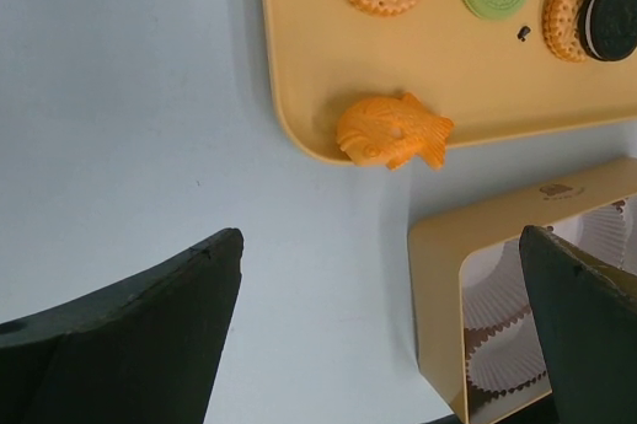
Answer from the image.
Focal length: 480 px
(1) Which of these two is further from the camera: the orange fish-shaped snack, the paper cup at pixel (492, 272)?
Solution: paper cup
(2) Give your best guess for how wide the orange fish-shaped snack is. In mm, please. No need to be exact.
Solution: 33
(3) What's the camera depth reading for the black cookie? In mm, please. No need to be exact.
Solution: 268
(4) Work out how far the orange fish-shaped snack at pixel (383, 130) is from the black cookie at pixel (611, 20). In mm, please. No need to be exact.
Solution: 152
